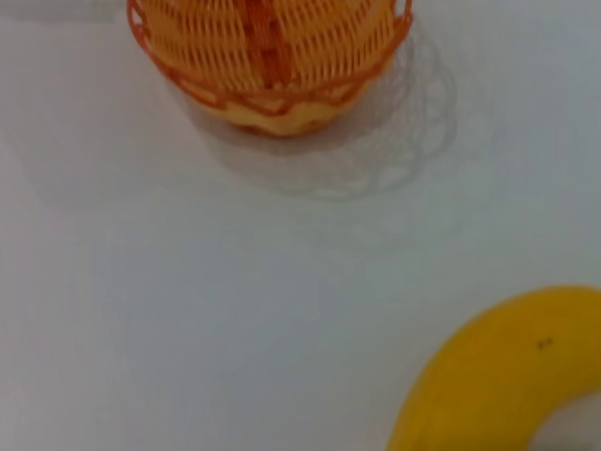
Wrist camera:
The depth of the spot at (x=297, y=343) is 9.5 inches.
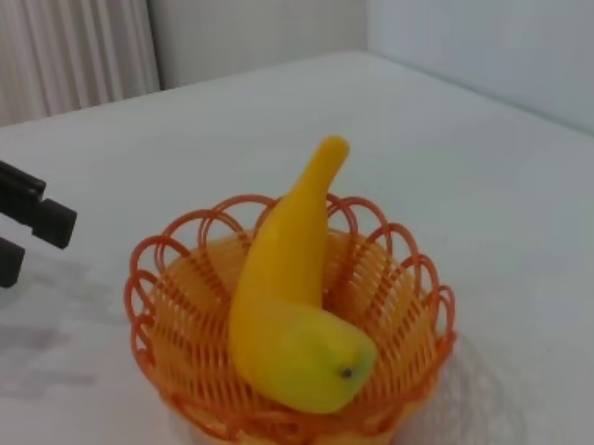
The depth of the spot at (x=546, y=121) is 25.2 inches.
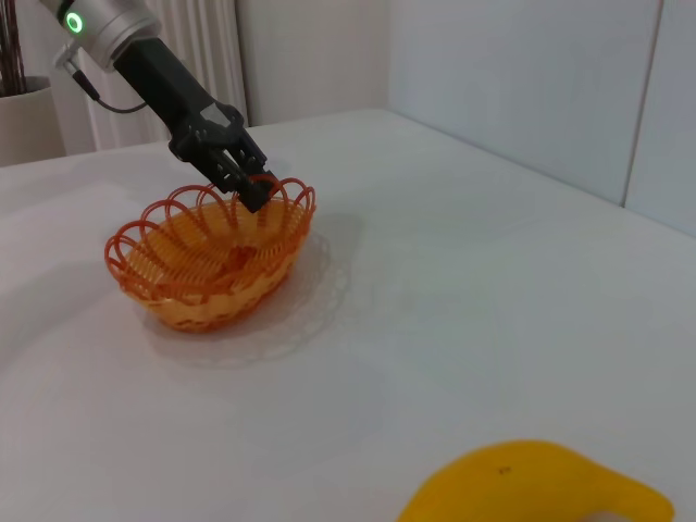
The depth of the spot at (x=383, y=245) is 19.6 inches.
